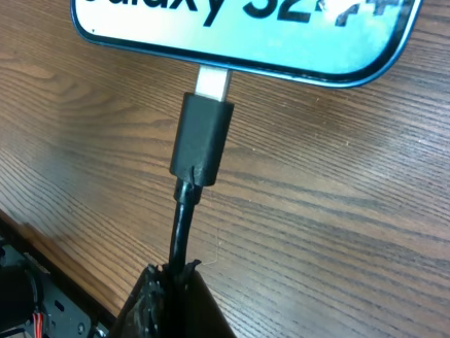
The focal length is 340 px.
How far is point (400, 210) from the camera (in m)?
0.218
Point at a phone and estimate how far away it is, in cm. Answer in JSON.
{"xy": [314, 31], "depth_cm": 5.8}
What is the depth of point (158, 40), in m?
0.075
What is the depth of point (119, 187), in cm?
34.1
